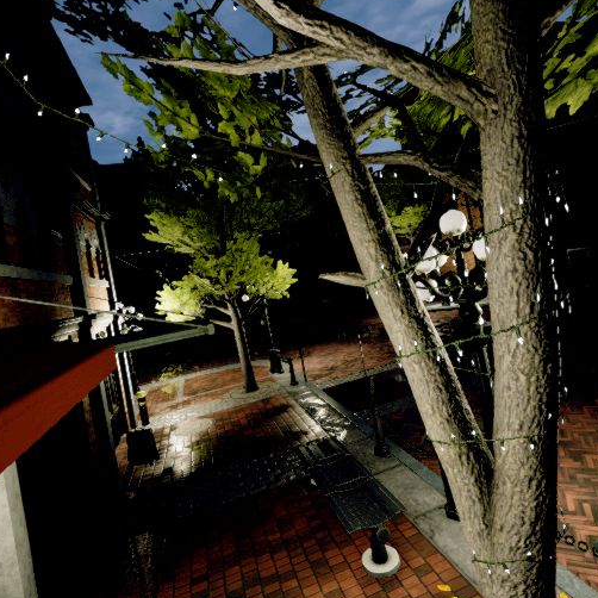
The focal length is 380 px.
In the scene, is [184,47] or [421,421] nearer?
[184,47]

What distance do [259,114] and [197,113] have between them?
9.45 feet

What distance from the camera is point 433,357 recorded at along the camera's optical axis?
2684mm

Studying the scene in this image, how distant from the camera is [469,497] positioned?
8.44 feet

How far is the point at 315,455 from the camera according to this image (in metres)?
6.25

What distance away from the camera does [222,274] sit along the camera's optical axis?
1149cm

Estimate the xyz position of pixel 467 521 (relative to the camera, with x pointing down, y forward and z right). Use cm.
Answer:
(145, 261, 111)

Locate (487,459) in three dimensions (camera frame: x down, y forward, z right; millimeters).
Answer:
(1059, 2614, 1265)

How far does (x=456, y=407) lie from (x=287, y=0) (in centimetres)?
256

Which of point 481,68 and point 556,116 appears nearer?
point 481,68

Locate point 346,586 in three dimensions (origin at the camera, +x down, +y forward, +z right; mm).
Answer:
(3081, 4382, 516)

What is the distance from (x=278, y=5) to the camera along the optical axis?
1.47 metres

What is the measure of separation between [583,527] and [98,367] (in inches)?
221

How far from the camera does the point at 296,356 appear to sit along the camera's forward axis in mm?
17569

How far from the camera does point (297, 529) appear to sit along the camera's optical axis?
18.0 feet

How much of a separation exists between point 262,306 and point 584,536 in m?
11.2

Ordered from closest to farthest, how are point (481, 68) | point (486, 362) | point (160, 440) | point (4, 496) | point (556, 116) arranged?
point (481, 68) < point (486, 362) < point (4, 496) < point (160, 440) < point (556, 116)

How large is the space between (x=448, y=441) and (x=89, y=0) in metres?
6.22

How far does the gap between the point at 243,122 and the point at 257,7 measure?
1009 mm

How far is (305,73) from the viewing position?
108 inches

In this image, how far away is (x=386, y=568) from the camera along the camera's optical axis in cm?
442

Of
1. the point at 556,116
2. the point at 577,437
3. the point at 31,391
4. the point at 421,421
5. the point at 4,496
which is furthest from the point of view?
the point at 556,116

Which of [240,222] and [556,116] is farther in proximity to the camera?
[556,116]
